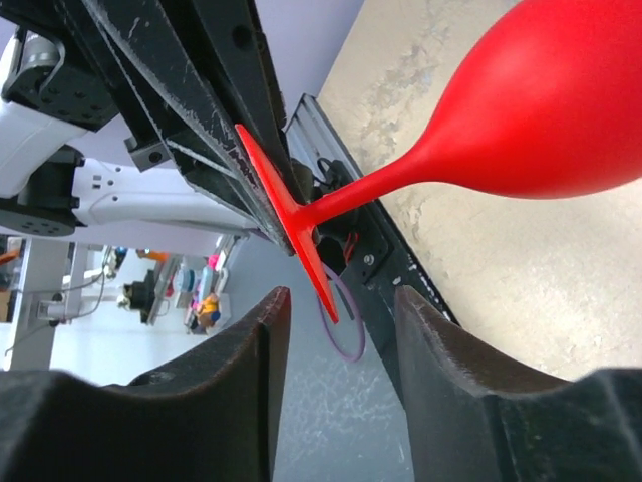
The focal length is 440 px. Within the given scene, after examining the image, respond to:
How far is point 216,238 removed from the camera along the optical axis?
1063mm

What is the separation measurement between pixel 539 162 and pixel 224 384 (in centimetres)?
12.0

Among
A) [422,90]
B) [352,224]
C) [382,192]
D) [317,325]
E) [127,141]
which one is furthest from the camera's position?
[317,325]

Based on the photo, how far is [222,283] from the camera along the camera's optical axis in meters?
0.969

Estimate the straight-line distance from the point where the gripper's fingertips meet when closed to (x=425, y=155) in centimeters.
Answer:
5.5

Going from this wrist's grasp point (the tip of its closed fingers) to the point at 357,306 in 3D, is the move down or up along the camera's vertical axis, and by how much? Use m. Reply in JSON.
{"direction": "down", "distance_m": 0.067}

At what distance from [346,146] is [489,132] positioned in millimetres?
526

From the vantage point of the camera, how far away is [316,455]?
0.596 m

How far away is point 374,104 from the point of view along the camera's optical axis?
60.5 centimetres

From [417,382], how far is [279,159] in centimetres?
10.5

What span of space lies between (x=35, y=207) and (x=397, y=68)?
0.449 metres

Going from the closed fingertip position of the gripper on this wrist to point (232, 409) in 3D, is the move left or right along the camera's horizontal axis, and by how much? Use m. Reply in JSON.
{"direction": "left", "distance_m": 0.022}

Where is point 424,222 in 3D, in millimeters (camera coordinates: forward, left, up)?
(491, -119, 21)

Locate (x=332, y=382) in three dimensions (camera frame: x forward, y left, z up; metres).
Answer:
(0.589, -0.016, -0.191)

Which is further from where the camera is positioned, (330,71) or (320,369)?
(330,71)

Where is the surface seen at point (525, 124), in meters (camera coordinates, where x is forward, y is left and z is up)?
(0.132, -0.064, 0.036)

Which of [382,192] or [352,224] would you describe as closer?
[382,192]

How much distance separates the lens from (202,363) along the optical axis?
8.3 centimetres

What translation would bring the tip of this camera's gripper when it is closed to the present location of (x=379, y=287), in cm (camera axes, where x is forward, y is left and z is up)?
(38.3, -6.5, -4.0)

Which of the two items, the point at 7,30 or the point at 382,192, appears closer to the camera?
the point at 382,192

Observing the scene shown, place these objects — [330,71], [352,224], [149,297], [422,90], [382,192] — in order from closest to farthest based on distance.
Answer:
1. [382,192]
2. [422,90]
3. [352,224]
4. [330,71]
5. [149,297]

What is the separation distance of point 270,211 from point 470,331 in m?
0.313

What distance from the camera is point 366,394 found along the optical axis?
0.525m

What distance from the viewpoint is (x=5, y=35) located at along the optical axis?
604mm

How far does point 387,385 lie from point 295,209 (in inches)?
15.67

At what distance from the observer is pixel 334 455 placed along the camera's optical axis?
0.563 metres

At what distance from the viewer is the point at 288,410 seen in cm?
67.7
